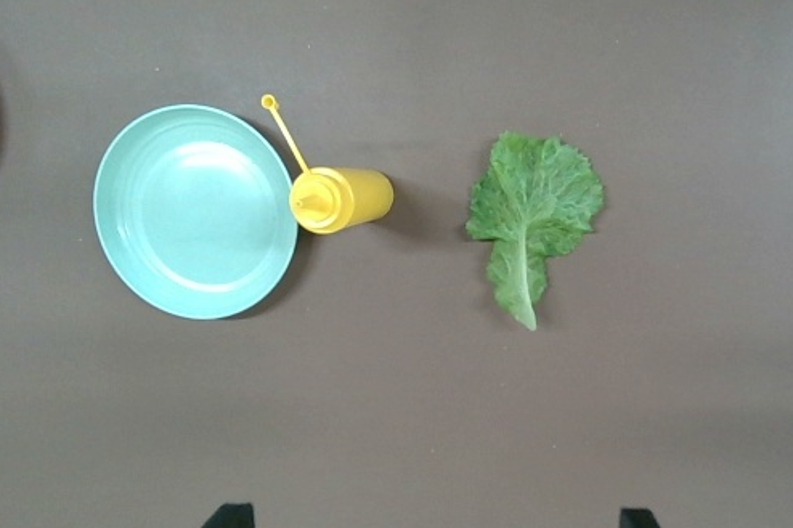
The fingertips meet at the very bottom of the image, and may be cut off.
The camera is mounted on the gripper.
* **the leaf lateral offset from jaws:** Right: 6.3 centimetres.
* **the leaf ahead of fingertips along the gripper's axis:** 40.7 centimetres.
